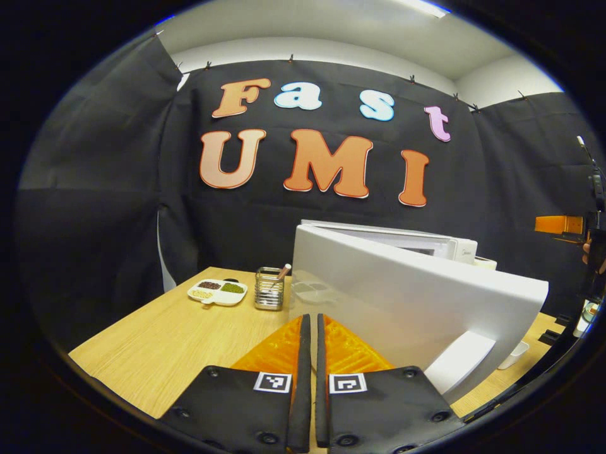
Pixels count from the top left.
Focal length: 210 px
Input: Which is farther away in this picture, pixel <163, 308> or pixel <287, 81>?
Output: pixel <287, 81>
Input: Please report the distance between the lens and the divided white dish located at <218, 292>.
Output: 20.7in
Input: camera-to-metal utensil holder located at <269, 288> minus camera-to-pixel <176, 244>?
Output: -14.9in
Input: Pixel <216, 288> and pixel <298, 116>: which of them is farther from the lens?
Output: pixel <298, 116>
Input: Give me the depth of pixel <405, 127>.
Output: 33.2in
